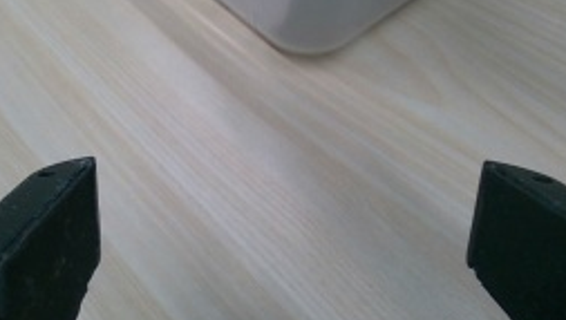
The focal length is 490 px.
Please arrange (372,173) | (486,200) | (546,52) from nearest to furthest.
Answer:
(486,200) < (372,173) < (546,52)

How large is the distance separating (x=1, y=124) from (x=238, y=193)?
3.91 inches

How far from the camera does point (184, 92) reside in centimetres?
19.6

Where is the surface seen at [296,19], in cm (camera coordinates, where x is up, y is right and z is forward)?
(5.4, 0.5, 18.6)

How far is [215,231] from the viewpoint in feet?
0.542

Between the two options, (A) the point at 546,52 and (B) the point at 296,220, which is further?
(A) the point at 546,52

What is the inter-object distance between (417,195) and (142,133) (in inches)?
4.10

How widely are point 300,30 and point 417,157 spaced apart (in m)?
0.066

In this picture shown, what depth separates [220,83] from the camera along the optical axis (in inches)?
7.86

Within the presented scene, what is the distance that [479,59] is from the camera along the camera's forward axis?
0.215 meters

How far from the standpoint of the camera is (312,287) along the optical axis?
0.157m

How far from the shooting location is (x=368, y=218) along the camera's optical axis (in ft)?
0.563

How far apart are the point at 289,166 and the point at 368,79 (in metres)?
0.054

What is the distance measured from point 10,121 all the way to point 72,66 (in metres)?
0.035

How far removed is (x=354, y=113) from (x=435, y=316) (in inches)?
3.14

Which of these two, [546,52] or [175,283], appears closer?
[175,283]

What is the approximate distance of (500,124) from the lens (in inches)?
7.72

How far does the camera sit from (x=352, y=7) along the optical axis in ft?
0.608

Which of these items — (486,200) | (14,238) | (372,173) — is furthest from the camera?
(372,173)

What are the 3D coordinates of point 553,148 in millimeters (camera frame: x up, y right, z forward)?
(4, 100, 191)

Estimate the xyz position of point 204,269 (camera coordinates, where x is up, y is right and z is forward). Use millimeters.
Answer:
(-36, -26, 158)

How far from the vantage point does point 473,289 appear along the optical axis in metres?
0.161

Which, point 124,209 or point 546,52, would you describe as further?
point 546,52
